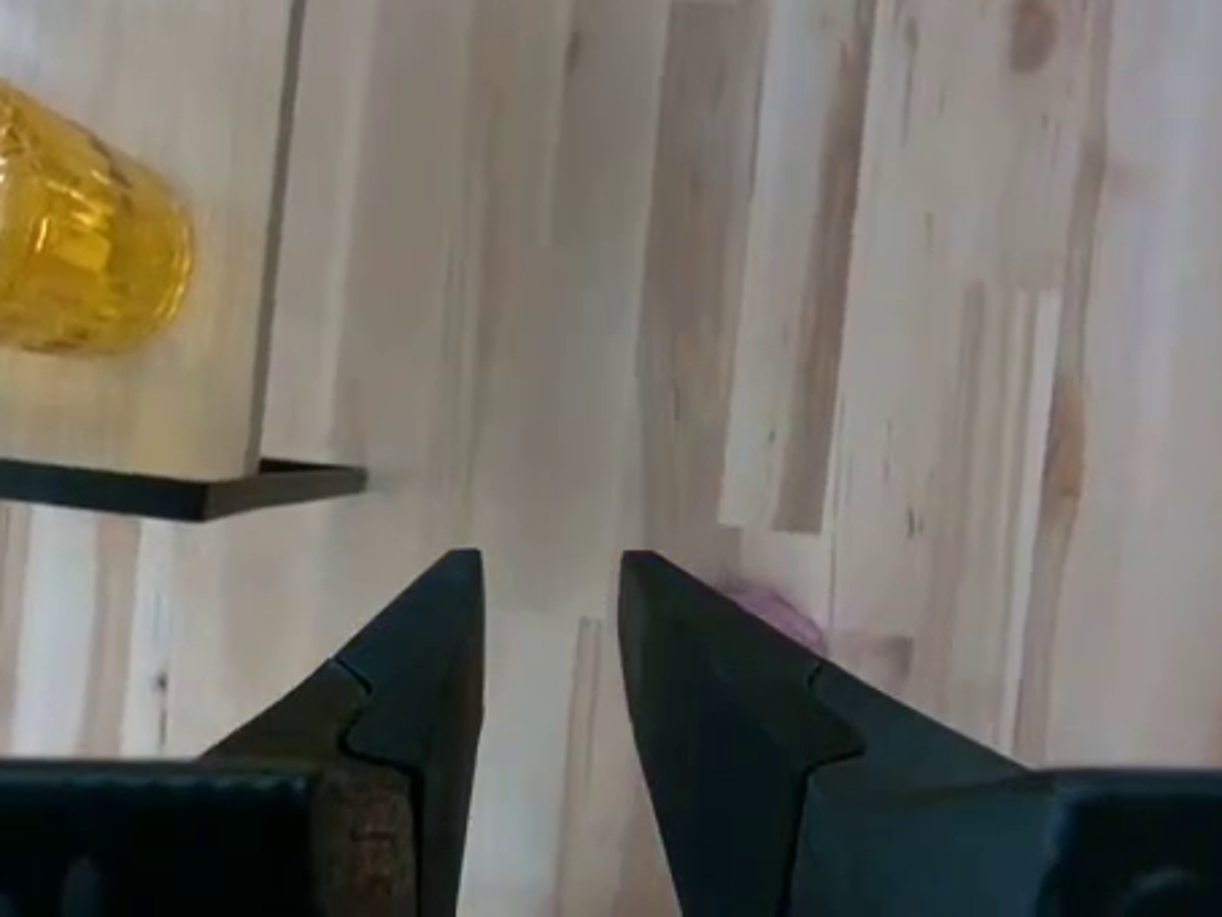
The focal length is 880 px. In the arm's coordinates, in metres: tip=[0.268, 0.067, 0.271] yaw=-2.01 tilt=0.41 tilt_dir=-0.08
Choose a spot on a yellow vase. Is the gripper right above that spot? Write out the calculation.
Yellow vase: at (1, 233)
Spot straight below the gripper: (606, 503)
Error right in the image ≈ -0.125 m
Error up in the image ≈ 0.065 m
Image right, in the arm's axes = (cos(yaw), sin(yaw)) = (cos(-2.01), sin(-2.01)) = (-0.425, -0.905)
Image up, in the arm's axes = (-sin(yaw), cos(yaw)) = (0.905, -0.425)
Move = error right * image right + error up * image up = -0.125 * (-0.425, -0.905) + 0.065 * (0.905, -0.425) = (0.112, 0.086) m
Goal = tip + move = (0.268, 0.067) + (0.112, 0.086) = (0.380, 0.153) m
Length of the move = sqrt(0.112^2 + 0.086^2) = 0.141 m
Lined up (within 0.02 m)? 0.141 >= 0.02, so no
